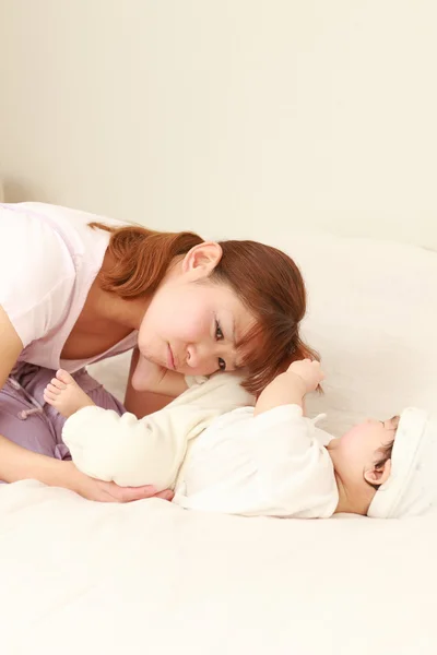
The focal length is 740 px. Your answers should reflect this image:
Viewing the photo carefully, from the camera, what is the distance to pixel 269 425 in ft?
3.09

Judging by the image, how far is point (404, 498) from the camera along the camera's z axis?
3.12ft

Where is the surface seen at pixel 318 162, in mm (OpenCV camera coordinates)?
(238, -394, 1769)

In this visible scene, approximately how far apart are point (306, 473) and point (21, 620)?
39cm

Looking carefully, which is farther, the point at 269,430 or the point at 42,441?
the point at 42,441

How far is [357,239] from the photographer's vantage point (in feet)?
5.17

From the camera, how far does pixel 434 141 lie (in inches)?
62.9

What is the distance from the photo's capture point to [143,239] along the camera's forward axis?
1237 millimetres

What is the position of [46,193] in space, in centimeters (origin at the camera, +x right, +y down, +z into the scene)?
(-55, -43, 236)

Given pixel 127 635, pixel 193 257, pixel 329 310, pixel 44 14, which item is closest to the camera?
pixel 127 635

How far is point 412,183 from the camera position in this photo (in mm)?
1646

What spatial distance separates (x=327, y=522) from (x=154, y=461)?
0.24m

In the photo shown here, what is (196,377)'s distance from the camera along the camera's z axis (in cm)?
125

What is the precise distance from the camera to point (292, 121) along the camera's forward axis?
1785mm

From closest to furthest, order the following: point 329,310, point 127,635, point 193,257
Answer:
point 127,635, point 193,257, point 329,310

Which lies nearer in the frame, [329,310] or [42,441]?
[42,441]

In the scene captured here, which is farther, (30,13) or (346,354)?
(30,13)

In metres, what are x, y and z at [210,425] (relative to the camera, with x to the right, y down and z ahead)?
(-0.01, 0.14, 1.05)

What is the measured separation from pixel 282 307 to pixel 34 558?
1.83 feet

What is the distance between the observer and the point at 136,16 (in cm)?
200

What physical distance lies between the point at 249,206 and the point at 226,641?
56.7 inches

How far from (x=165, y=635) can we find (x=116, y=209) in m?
1.73

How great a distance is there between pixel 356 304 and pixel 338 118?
0.53 metres
